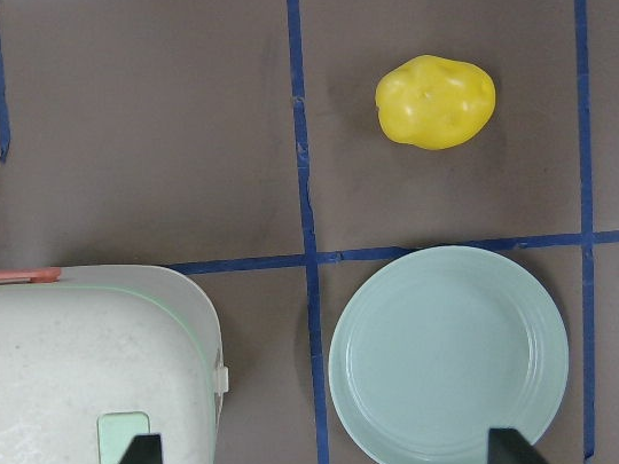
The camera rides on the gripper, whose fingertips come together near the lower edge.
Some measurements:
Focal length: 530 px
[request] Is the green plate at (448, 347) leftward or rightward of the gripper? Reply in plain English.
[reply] With respect to the fingers, the green plate at (448, 347) is located on the right.
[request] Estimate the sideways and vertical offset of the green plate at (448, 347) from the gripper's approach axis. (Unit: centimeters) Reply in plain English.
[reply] Aligning the claw with the green plate at (448, 347) in the end effector's frame takes 12.9 cm to the right and 5.8 cm down.
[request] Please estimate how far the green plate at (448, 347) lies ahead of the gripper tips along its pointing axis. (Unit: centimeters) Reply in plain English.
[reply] The forward offset of the green plate at (448, 347) from the gripper's fingertips along the gripper's axis is 29.1 cm.
